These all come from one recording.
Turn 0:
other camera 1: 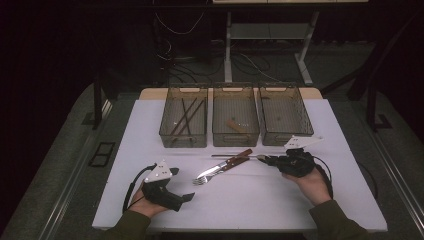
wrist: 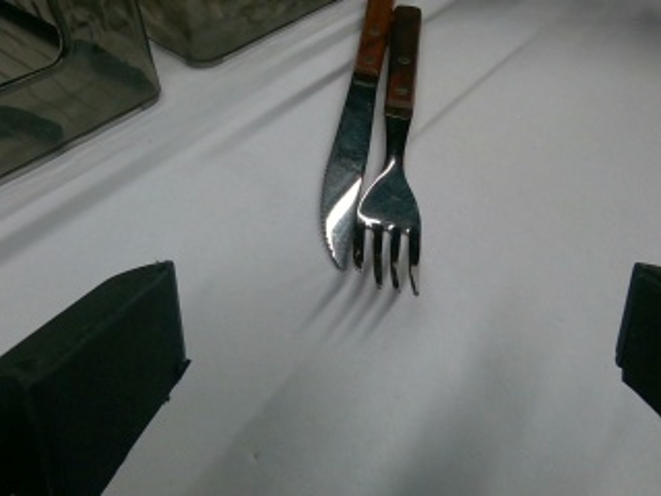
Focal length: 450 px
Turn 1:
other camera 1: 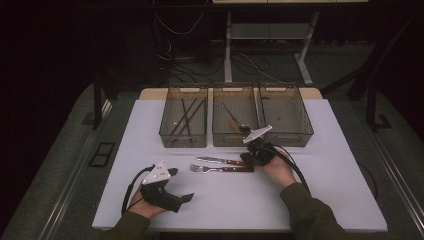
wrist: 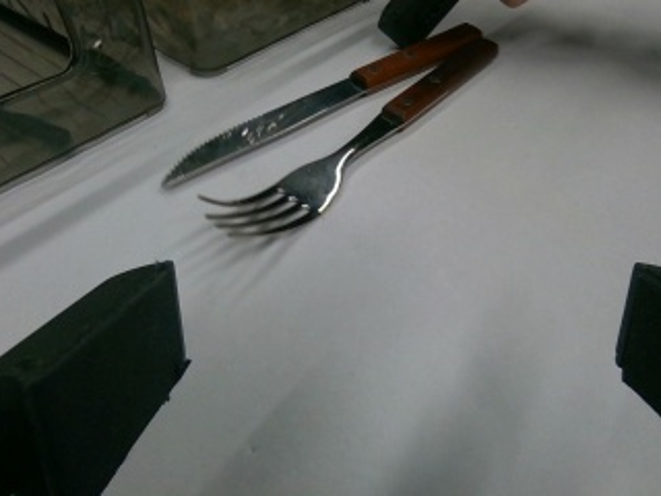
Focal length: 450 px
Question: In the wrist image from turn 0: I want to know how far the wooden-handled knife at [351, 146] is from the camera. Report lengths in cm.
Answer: 18.6 cm

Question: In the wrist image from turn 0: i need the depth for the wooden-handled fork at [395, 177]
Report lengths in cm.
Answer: 17.8 cm

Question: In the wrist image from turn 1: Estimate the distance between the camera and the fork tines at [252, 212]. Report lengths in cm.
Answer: 17.4 cm

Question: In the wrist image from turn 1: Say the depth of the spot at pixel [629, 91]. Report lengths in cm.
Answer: 24.9 cm

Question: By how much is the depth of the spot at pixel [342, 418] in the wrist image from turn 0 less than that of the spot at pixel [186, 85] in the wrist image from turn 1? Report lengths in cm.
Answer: 9.9 cm

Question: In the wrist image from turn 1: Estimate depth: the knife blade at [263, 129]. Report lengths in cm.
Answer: 20.2 cm

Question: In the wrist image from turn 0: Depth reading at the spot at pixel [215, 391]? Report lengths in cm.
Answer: 12.7 cm

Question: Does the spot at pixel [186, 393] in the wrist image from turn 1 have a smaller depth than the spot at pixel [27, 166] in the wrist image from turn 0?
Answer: yes

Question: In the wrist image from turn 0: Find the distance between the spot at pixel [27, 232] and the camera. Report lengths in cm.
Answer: 15.7 cm

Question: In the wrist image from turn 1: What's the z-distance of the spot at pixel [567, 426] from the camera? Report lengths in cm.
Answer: 12.8 cm

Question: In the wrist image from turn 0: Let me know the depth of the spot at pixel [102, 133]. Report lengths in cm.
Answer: 18.9 cm

